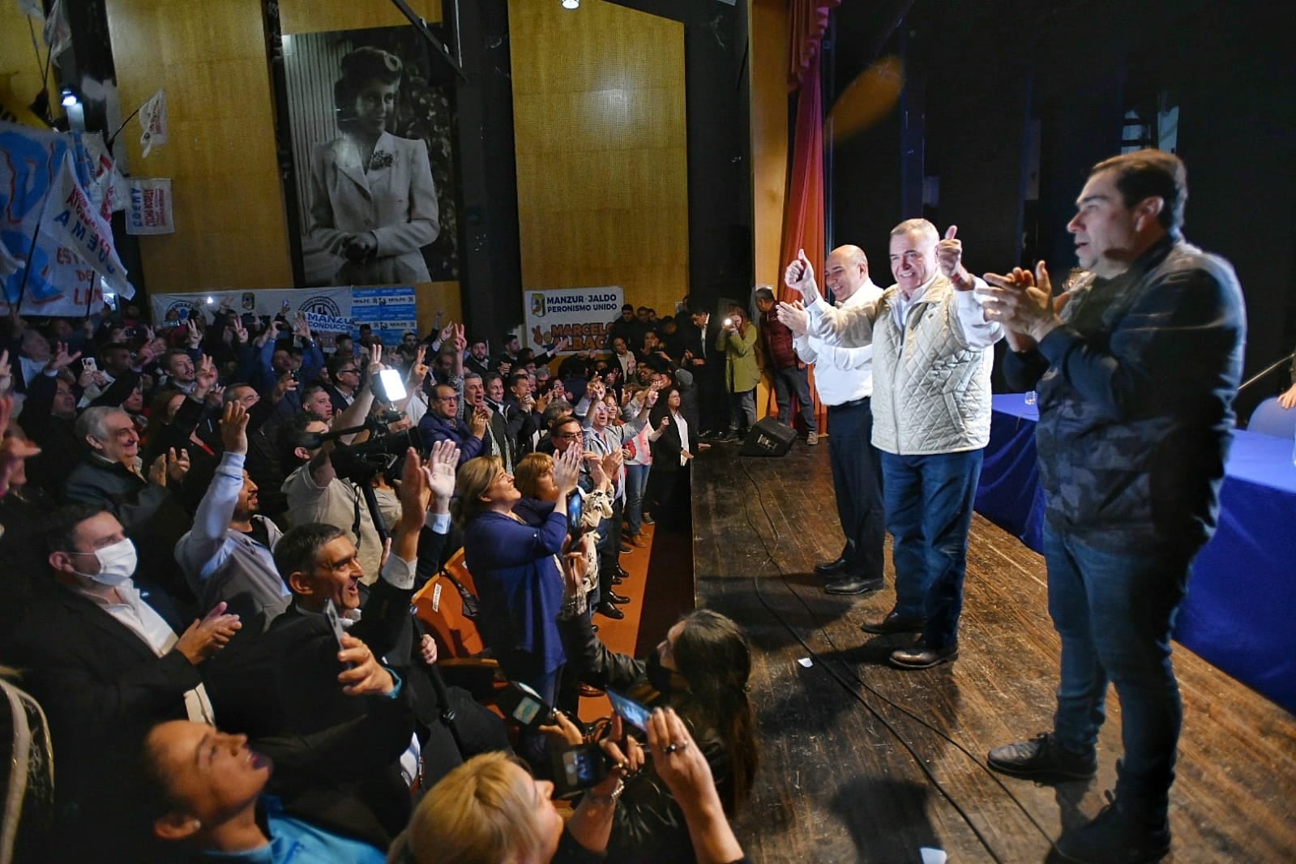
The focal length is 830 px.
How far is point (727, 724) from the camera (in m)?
2.495
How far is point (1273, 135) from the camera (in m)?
1.912
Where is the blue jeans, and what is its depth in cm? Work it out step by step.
Location: (1120, 652)
Opposite edges: (1101, 551), (1144, 810)
Size in the image = √((1144 − 1101)² + (810 − 551)²) = 263 px
True size ≈ 71.4 cm
Distance from the camera = focal length × true size ÷ size in the image = 830 × 71.4 ÷ 263 = 225.3 cm
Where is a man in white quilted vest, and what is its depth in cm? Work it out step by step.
Location: (919, 421)
Opposite edges: (908, 223), (938, 662)
Size in the image = √((938 − 908)² + (662 − 223)²) = 440 px
True size ≈ 179.7 cm
Distance from the camera = focal length × true size ÷ size in the image = 830 × 179.7 ÷ 440 = 339.0 cm
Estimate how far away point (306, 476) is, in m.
2.005
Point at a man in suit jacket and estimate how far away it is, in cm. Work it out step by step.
Location: (310, 667)
Opposite edges: (314, 815), (411, 450)
Size in the image = √((411 − 314)² + (815 − 450)²) = 378 px
True size ≈ 88.3 cm
Distance from the camera = focal length × true size ÷ size in the image = 830 × 88.3 ÷ 378 = 193.9 cm
